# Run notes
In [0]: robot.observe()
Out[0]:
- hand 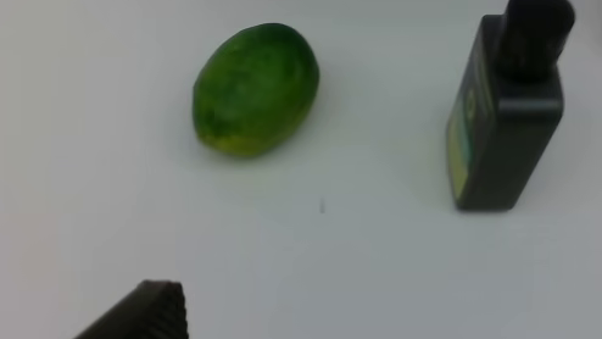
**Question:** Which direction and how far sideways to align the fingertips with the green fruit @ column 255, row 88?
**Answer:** Left: 2.6in

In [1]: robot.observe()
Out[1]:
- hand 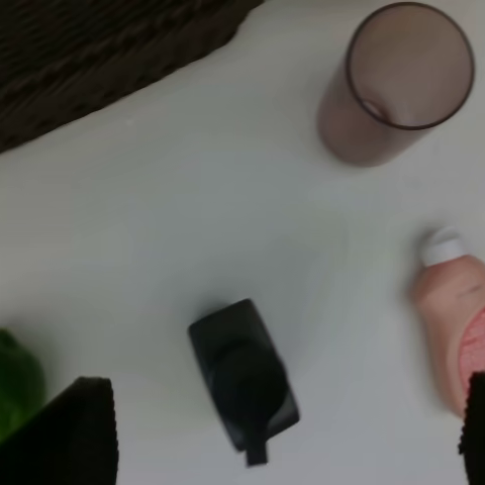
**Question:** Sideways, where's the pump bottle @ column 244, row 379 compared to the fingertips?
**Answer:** Left: 0.5in

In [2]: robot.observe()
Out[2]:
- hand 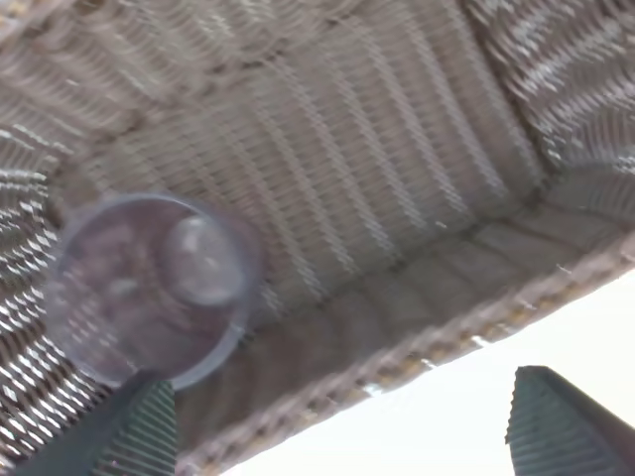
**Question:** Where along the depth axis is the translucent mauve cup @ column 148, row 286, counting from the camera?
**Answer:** 11.8in

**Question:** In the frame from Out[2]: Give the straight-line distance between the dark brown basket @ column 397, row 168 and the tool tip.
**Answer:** 7.6in

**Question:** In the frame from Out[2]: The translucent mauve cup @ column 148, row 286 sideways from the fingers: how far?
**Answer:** Left: 3.5in

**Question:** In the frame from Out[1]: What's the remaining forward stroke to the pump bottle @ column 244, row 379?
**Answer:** 3.6in

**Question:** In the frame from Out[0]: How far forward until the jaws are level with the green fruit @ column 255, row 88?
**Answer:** 10.3in

